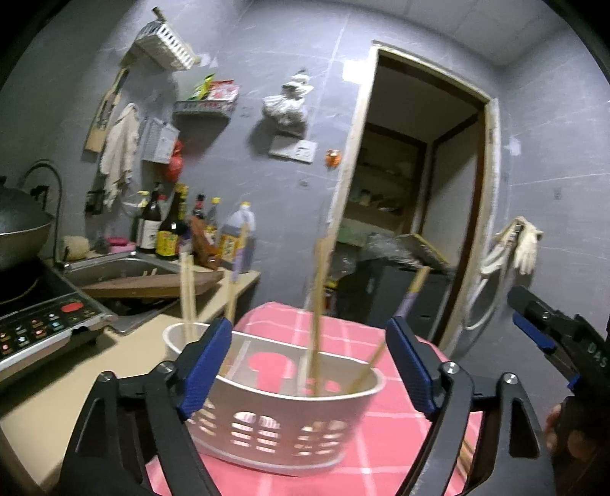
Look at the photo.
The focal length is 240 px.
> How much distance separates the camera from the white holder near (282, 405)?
13.8 centimeters
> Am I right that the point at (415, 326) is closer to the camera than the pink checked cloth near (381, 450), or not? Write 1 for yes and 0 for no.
0
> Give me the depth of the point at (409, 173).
206.4 centimeters
